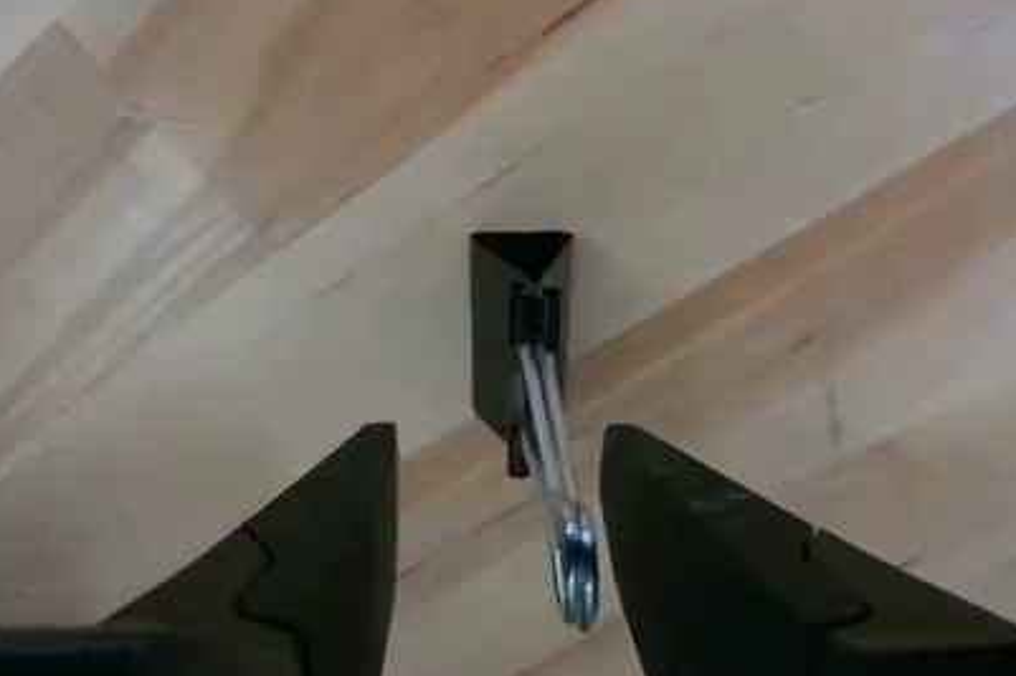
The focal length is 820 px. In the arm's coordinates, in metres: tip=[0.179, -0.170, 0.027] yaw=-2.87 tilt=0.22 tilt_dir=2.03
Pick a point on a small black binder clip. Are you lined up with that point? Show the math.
Small black binder clip: at (520, 330)
Going straight down, the gripper lands at: (501, 441)
Gap right in the image: about 0.000 m
Gap up in the image: about 0.023 m
Image right, in the arm's axes = (cos(yaw), sin(yaw)) = (cos(-2.87), sin(-2.87)) = (-0.963, -0.268)
Image up, in the arm's axes = (-sin(yaw), cos(yaw)) = (0.268, -0.963)
Move = gap right * image right + gap up * image up = 0.000 * (-0.963, -0.268) + 0.023 * (0.268, -0.963) = (0.006, -0.022) m
New position = tip + move = (0.179, -0.170) + (0.006, -0.022) = (0.185, -0.192) m
Distance to move = sqrt(0.006^2 + (-0.022)^2) = 0.023 m
Lined up (within 0.02 m)? 0.023 >= 0.02, so no
